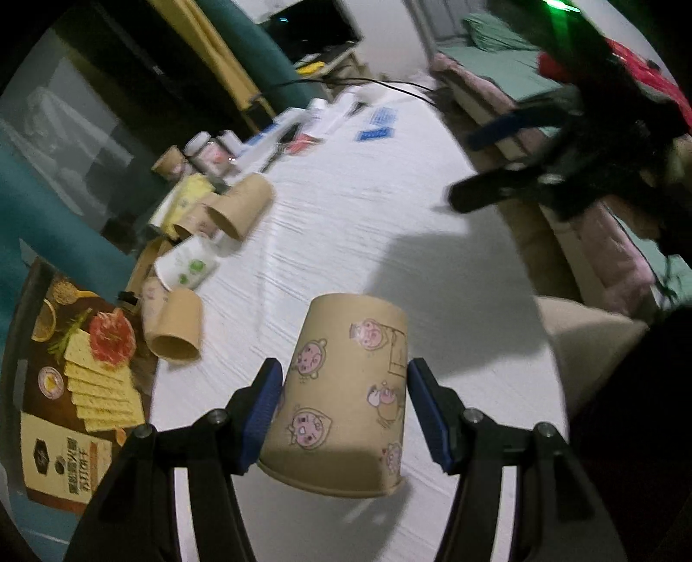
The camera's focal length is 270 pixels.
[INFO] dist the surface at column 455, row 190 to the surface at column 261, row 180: 12 inches.
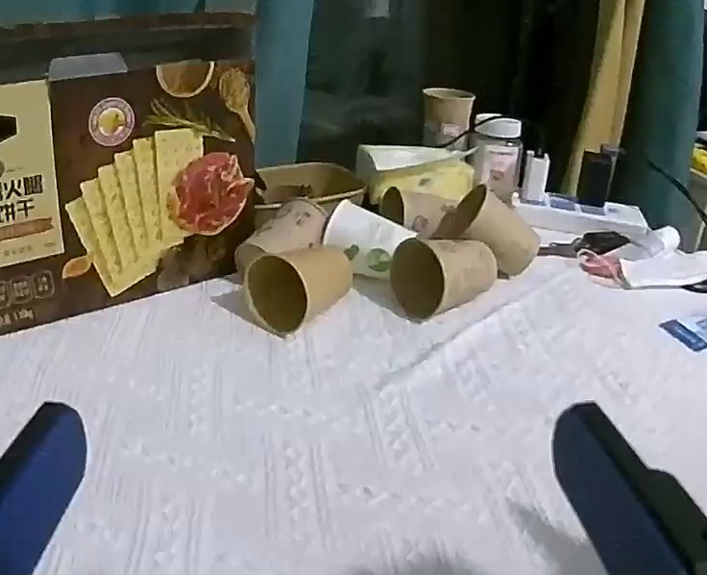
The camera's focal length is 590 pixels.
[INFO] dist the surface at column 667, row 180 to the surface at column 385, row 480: 42 inches.
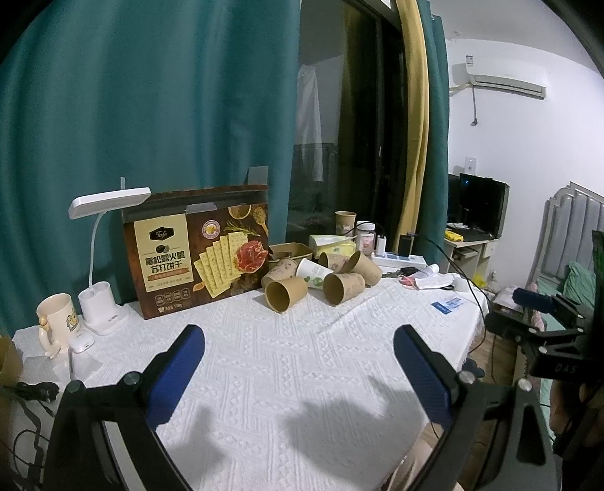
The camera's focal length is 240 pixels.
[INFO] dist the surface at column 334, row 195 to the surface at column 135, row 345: 53 inches.
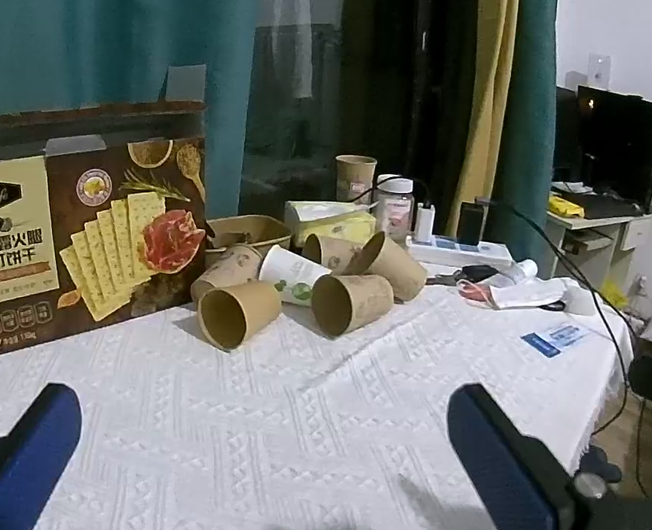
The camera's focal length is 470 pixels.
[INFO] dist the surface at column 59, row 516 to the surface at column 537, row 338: 23 inches.
